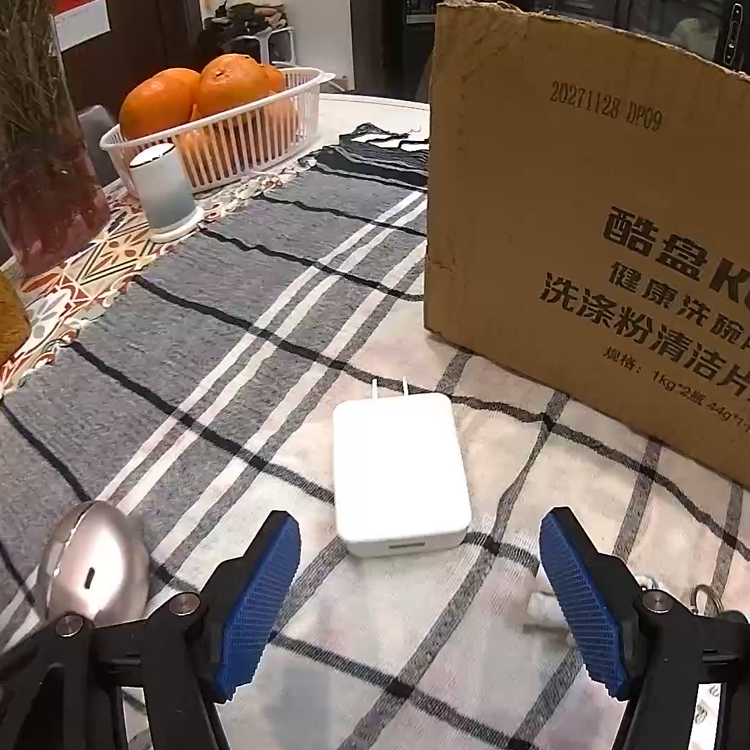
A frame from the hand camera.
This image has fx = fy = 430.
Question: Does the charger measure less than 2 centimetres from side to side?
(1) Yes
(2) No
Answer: 2

